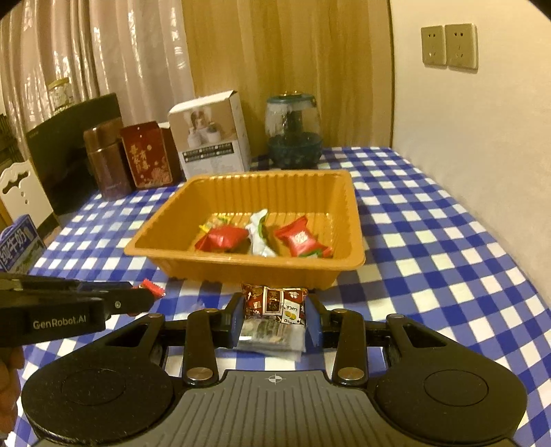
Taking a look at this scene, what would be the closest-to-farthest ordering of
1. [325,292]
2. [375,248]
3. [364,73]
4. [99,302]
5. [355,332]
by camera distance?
[355,332] → [99,302] → [325,292] → [375,248] → [364,73]

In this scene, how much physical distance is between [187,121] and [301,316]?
464 mm

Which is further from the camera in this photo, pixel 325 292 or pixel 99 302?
pixel 325 292

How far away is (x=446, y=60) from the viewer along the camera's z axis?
31.1 cm

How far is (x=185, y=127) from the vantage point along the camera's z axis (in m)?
0.463

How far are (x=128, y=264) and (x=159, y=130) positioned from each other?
1.018 feet

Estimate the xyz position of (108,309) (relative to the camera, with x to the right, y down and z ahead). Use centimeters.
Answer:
(-10.3, 4.4, 13.1)

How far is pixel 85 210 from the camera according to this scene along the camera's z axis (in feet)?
1.764

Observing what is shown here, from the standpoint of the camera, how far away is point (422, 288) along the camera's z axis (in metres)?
0.263

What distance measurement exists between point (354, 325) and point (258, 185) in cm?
35.3

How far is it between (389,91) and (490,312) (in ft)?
1.917

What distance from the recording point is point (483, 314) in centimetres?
21.2

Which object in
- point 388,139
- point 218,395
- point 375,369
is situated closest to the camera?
point 218,395

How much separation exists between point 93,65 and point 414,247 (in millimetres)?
1810

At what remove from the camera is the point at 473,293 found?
0.783 feet

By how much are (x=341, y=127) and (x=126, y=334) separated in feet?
2.195

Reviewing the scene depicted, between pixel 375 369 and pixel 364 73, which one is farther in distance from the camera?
pixel 364 73

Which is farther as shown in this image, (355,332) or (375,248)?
(375,248)

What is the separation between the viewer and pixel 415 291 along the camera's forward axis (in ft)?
0.857

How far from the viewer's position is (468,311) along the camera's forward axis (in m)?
0.222

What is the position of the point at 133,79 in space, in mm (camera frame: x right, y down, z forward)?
(-839, -942, 1140)

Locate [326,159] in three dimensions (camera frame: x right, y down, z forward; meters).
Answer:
(0.125, -0.191, 0.594)

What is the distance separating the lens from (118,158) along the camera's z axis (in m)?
0.522
